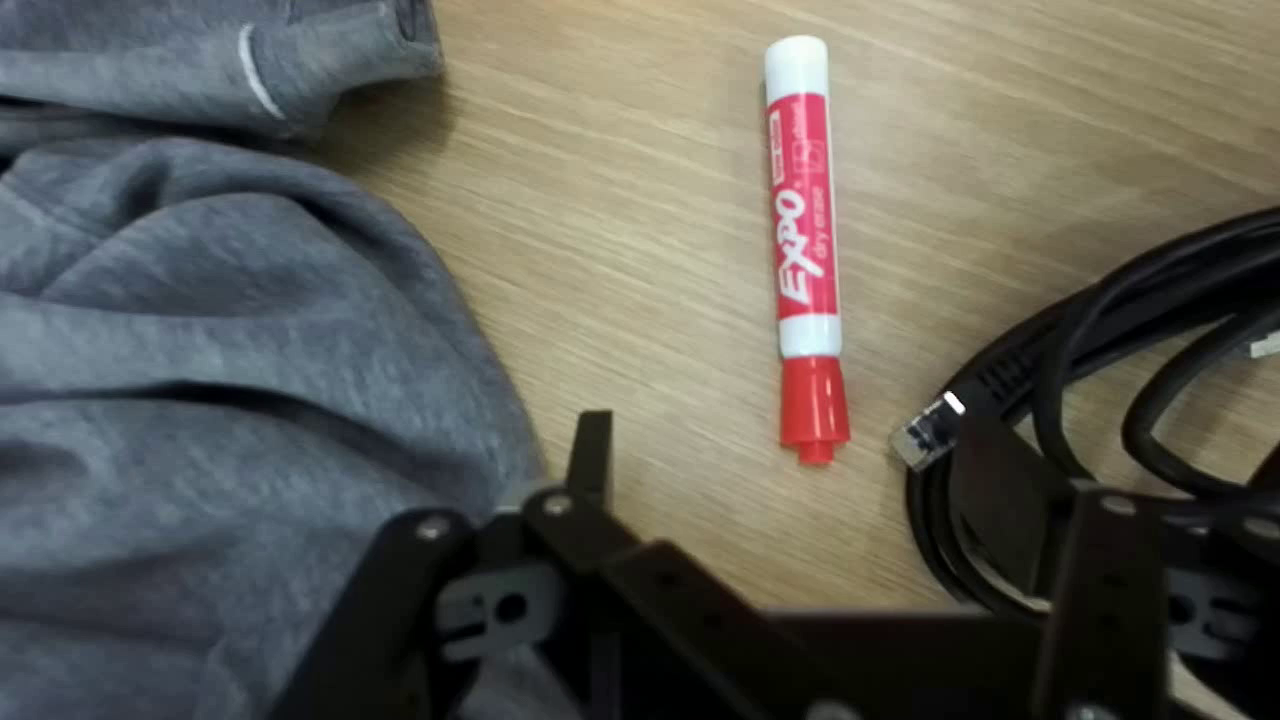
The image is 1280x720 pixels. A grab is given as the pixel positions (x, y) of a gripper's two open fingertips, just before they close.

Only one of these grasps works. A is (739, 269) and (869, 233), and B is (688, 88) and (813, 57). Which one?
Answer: A

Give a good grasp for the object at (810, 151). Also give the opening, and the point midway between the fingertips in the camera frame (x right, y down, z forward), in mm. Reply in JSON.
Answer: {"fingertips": [[734, 257], [875, 247]], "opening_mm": 39, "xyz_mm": [44, -30, 205]}

